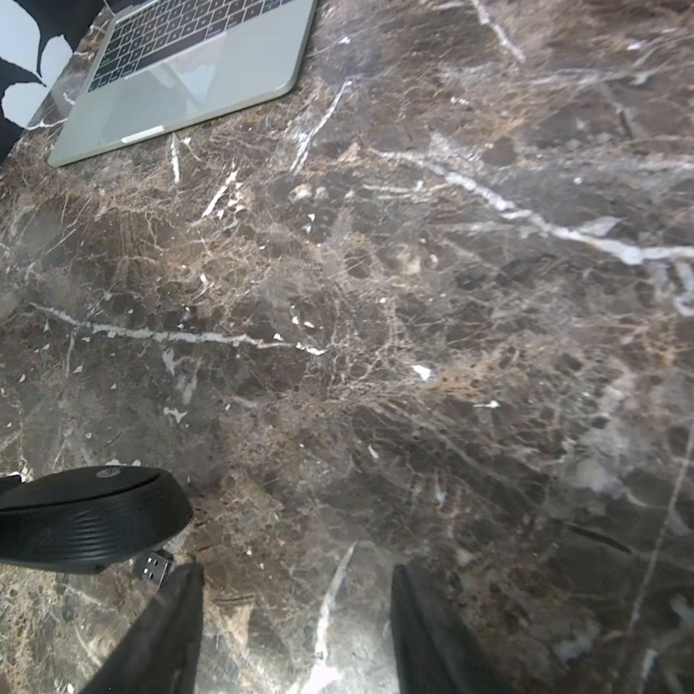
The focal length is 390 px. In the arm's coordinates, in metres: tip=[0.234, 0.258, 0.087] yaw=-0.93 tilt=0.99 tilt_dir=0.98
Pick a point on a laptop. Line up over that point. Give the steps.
Laptop: pixel (195, 59)
Spot straight below the gripper: (381, 570)
Gap right in the picture ~ -0.134 m
Gap up in the picture ~ 0.398 m
Picture right, in the arm's axes = (cos(yaw), sin(yaw)) = (cos(-0.93), sin(-0.93)) = (0.598, -0.802)
Picture up, in the arm's axes = (-sin(yaw), cos(yaw)) = (0.802, 0.598)
Move = gap right * picture right + gap up * picture up = -0.134 * (0.598, -0.802) + 0.398 * (0.802, 0.598) = (0.239, 0.345) m
New position = tip + move = (0.234, 0.258) + (0.239, 0.345) = (0.473, 0.603) m
Length of the move = sqrt(0.239**2 + 0.345**2) = 0.420 m
Lined up before the move (within 0.02 m)? 0.420 >= 0.02, so no
